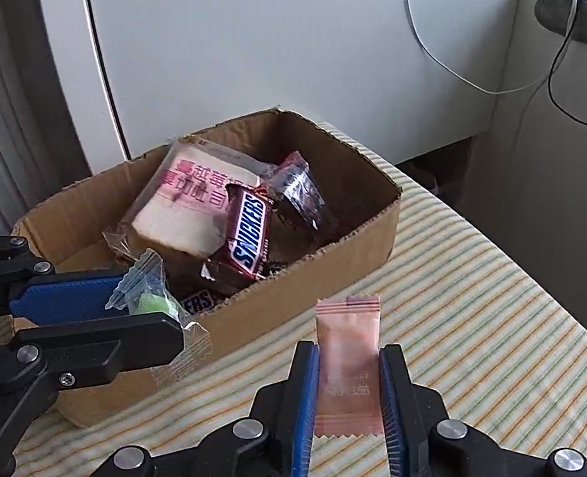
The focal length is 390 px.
Depth of the cardboard box seen at (x=279, y=306) from the viewer? [cm]

The camera is 22.7 centimeters from the cardboard box seen at (x=279, y=306).

Compare the depth of the striped tablecloth seen at (x=500, y=363) and the pink snack sachet seen at (x=348, y=357); which is closer to the camera?

The nearer one is the pink snack sachet.

Tell me the distance between the cardboard box seen at (x=279, y=306) and the green jelly cup seen at (x=153, y=303). [cm]

About 11.7 centimeters, straight-line.

I want to know how far the green jelly cup seen at (x=153, y=303) is from the camera. [cm]

It's 11.7 centimeters away.

